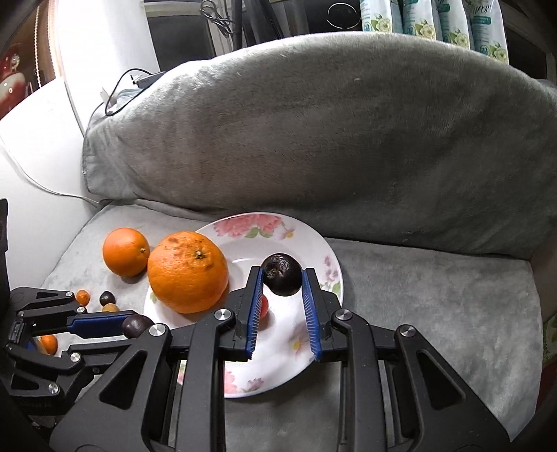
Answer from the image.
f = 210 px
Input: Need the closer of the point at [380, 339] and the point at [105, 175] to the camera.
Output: point at [380, 339]
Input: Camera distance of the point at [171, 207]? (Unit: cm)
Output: 32.5
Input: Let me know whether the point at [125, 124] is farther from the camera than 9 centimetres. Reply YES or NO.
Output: YES.
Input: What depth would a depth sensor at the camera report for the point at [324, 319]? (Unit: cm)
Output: 7.6
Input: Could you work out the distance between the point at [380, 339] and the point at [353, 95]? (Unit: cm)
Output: 14.4
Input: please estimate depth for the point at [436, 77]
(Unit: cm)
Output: 8.9
